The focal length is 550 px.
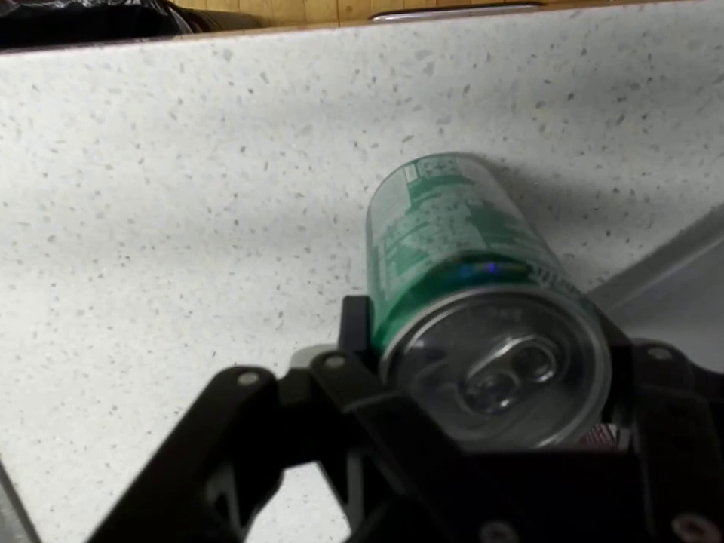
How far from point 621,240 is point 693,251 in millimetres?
30

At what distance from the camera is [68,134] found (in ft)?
0.700

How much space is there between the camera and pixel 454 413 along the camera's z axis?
0.456ft

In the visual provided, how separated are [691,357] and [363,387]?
0.199 meters

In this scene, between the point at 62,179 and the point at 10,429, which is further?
the point at 10,429

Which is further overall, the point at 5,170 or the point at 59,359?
the point at 59,359

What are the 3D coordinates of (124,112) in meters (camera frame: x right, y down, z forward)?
(-0.090, -0.060, 0.209)

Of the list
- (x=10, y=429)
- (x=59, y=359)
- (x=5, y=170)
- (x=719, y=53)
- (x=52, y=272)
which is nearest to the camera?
(x=719, y=53)

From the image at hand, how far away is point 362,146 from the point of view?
0.211m

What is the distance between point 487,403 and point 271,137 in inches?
5.10

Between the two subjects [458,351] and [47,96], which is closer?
[458,351]

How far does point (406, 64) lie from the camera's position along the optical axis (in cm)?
19.6

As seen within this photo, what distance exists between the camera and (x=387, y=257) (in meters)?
0.159

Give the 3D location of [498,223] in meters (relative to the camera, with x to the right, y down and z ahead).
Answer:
(0.037, -0.013, 0.151)

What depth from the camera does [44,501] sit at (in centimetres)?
31.2

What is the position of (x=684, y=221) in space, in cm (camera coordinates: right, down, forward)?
(12.8, -2.0, 21.9)

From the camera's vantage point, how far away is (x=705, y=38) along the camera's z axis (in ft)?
0.617

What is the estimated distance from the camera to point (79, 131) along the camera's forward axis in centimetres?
21.3

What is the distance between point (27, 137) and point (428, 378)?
185mm

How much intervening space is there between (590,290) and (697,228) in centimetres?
4.7

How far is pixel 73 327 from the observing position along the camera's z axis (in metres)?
0.255

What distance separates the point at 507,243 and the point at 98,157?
16.5cm

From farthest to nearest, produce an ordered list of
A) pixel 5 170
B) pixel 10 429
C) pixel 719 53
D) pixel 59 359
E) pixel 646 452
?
pixel 10 429 → pixel 59 359 → pixel 5 170 → pixel 719 53 → pixel 646 452
